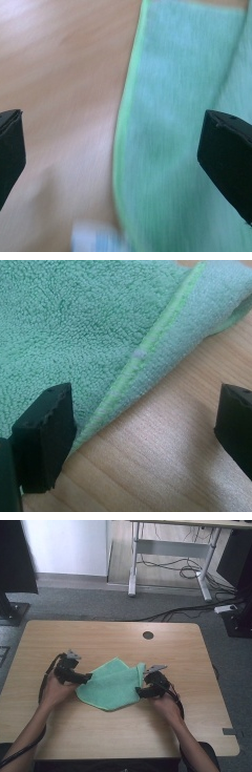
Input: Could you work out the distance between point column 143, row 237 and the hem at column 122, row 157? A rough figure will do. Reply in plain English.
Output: The direct distance between point column 143, row 237 and the hem at column 122, row 157 works out to 5 centimetres.
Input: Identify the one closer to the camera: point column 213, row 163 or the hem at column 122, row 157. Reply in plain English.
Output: Measured from the camera, the closer of point column 213, row 163 and the hem at column 122, row 157 is point column 213, row 163.
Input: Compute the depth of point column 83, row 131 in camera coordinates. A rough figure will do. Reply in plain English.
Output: The distance from the camera to point column 83, row 131 comes out to 14 centimetres.
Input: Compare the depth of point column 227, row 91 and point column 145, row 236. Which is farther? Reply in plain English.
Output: Between point column 145, row 236 and point column 227, row 91, the one that lies farther from the camera is point column 227, row 91.
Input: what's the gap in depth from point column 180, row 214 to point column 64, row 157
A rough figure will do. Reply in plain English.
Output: Compared with point column 180, row 214, point column 64, row 157 is farther from the lens by 2 centimetres.
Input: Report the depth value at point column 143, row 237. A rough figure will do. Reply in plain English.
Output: The camera depth at point column 143, row 237 is 11 centimetres.
